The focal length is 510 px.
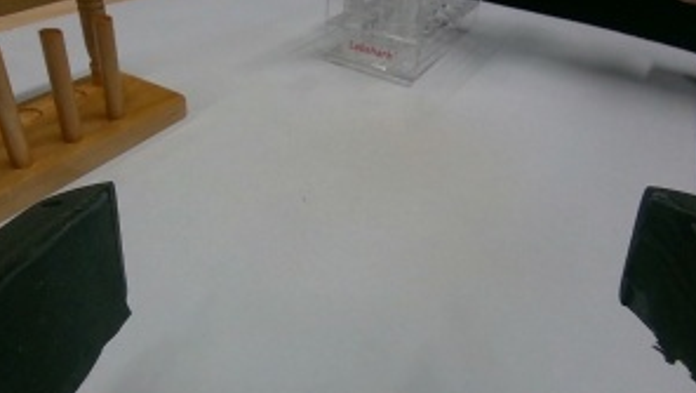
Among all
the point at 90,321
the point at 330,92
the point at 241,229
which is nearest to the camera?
the point at 90,321

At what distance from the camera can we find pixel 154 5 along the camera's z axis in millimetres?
483

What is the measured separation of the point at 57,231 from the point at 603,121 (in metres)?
0.385

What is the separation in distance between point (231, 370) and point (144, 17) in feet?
1.251

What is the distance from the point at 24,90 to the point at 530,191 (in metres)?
0.326

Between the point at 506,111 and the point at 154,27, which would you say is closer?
the point at 506,111

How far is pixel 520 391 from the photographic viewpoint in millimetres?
190

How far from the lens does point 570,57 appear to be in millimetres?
477

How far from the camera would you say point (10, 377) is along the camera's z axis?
6.1cm

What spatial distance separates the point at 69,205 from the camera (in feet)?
0.255

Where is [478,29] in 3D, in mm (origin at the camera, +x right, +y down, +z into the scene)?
(130, -168, 515)

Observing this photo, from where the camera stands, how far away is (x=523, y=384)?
0.632 ft

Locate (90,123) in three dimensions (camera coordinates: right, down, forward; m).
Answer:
(-0.143, -0.041, 0.276)

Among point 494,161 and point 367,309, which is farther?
point 494,161

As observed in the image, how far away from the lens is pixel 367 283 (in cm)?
22.4

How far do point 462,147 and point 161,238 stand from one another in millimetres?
191

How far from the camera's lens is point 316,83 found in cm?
38.0

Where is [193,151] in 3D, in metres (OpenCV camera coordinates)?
(-0.089, -0.026, 0.291)

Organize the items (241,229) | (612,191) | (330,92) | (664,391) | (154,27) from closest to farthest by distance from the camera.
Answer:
1. (664,391)
2. (241,229)
3. (612,191)
4. (330,92)
5. (154,27)

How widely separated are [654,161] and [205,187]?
0.283m

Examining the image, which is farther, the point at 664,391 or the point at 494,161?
the point at 494,161

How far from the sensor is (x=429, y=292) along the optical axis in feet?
0.735

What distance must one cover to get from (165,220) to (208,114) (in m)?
0.107
